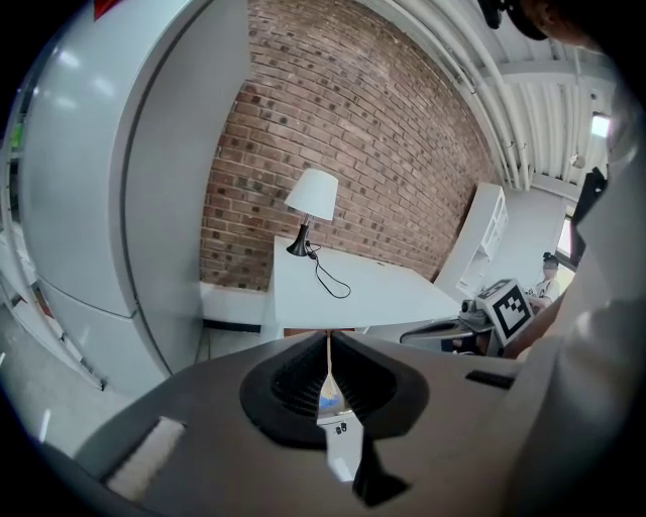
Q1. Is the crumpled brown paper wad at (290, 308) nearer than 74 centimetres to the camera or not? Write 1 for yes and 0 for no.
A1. I can't spot any crumpled brown paper wad.

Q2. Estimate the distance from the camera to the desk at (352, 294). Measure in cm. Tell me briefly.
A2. Approximately 53.5 centimetres.

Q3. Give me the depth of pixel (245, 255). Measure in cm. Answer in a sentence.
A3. Its depth is about 81.7 centimetres.

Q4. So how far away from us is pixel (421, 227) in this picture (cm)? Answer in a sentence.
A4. It's 117.9 centimetres away.

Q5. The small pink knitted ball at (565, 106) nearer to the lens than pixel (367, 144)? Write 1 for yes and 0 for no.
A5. No small pink knitted ball in view, so I can't say.

